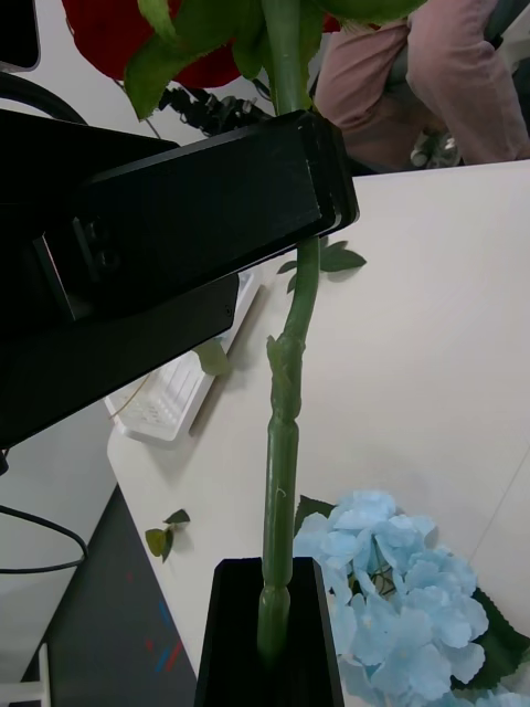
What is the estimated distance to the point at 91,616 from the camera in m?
2.356

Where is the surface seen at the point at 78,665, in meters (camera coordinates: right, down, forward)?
(-0.955, 1.645, 2.270)

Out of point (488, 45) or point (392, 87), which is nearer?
point (488, 45)

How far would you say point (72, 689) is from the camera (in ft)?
7.327

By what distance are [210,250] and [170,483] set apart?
74.5cm

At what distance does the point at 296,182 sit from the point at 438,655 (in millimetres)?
339

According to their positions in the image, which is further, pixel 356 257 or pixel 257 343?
pixel 257 343

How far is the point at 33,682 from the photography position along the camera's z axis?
2.464m

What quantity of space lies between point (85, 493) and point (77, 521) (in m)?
0.193

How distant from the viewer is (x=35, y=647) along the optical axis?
8.693 ft

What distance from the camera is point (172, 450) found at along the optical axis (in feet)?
2.479

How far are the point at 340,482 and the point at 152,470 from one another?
477mm

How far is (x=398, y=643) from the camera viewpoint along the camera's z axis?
310 mm

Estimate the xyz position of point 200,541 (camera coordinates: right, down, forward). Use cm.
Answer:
(-8.9, 28.2, 65.3)

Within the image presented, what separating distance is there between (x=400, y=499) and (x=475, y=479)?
0.077 m

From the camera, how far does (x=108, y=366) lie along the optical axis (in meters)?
0.106

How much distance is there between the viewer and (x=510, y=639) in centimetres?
31.6

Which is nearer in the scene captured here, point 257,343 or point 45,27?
point 257,343

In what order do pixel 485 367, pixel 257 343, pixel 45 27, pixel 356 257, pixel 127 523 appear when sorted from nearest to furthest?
1. pixel 485 367
2. pixel 356 257
3. pixel 257 343
4. pixel 45 27
5. pixel 127 523

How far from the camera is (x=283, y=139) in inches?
3.93

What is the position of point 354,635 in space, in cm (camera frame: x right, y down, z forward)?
(6.9, 20.4, 31.2)

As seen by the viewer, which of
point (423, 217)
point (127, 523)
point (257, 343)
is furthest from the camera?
point (127, 523)

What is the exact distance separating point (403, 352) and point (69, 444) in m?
2.327
